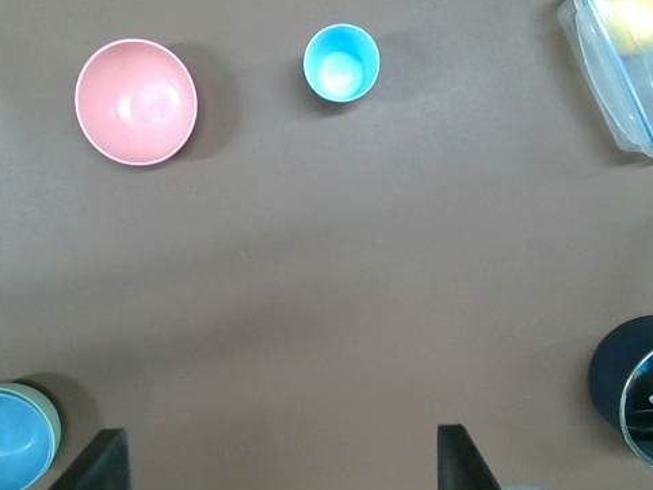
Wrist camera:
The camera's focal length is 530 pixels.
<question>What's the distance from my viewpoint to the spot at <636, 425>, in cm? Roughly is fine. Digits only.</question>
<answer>59</answer>
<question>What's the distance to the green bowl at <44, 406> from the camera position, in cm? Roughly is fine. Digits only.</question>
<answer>64</answer>
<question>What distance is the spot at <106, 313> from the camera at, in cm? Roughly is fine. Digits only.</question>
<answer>66</answer>
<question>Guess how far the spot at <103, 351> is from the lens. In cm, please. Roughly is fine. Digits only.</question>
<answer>67</answer>
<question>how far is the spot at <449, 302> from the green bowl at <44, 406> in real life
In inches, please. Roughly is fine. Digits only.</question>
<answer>20</answer>
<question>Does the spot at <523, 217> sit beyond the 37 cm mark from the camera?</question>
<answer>Yes.</answer>
